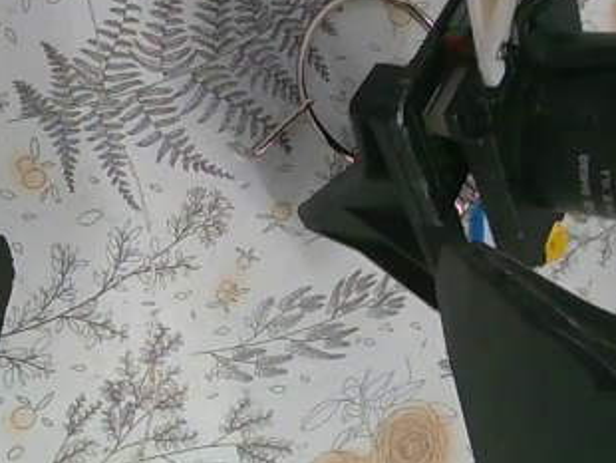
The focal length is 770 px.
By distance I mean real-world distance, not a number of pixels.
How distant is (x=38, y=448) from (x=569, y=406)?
0.26 metres

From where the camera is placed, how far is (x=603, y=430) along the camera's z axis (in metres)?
0.09

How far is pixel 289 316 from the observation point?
34.3 cm

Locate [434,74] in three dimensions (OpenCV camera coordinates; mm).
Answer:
(35, -44, 218)

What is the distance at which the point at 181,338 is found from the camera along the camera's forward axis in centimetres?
32.5

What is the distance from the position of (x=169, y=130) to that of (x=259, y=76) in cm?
4.6

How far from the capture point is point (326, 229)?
0.31 meters

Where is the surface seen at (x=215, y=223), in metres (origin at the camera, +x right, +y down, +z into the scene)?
(-0.040, -0.004, 0.327)

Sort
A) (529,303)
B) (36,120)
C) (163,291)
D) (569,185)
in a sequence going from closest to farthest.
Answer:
(529,303) → (569,185) → (36,120) → (163,291)

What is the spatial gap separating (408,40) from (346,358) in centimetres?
14.9

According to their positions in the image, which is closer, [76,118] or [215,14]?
[76,118]

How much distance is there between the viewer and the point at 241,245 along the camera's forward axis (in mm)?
333

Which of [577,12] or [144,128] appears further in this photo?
[144,128]

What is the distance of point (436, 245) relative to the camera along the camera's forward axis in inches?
9.87

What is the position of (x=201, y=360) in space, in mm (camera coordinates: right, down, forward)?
(-45, 54, 328)

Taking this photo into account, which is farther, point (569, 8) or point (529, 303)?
point (569, 8)

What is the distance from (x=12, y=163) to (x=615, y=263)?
0.990 feet

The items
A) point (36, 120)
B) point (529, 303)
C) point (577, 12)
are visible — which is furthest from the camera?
point (36, 120)

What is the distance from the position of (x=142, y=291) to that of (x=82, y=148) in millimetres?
63

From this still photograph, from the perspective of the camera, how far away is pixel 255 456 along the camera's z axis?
34.1 centimetres

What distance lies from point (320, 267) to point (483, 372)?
0.22 m

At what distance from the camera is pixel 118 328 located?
31.3cm

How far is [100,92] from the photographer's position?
0.30 meters
